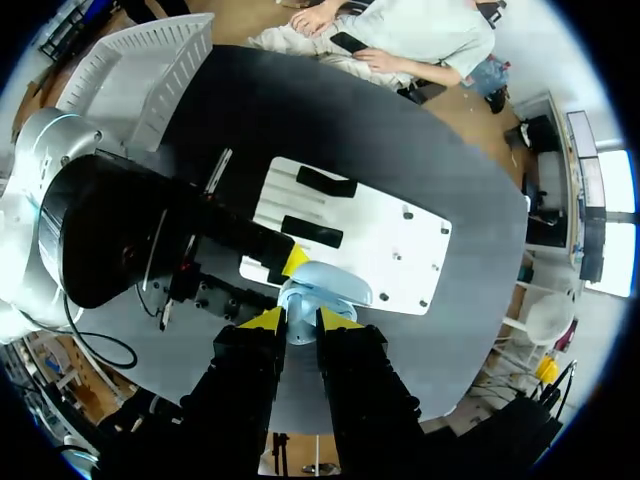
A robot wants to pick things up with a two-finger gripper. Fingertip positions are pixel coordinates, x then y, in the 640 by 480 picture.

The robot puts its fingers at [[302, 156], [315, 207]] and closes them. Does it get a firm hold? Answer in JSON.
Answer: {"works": true}

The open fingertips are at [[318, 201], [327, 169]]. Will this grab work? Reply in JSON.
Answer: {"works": true}

